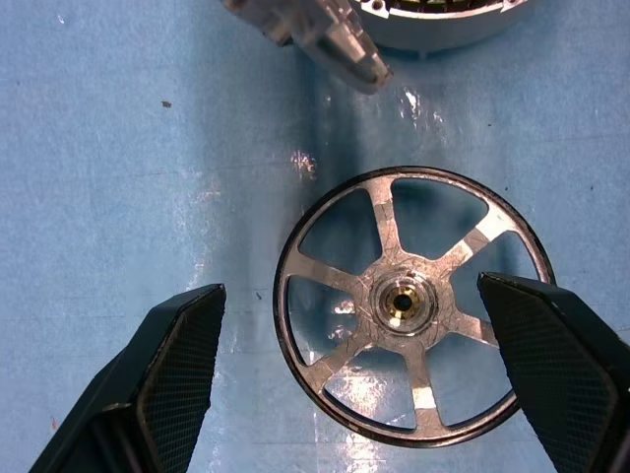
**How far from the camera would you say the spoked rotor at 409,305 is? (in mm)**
About 109 millimetres from the camera.

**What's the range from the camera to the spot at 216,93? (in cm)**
Roughly 13.7 centimetres from the viewpoint.

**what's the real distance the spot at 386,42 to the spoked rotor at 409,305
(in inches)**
3.1 inches

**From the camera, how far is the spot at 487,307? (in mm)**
I'd estimate 98 millimetres.

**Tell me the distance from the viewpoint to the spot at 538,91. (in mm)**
It's roughly 128 millimetres from the lens.

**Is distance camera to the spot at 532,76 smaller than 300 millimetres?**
yes

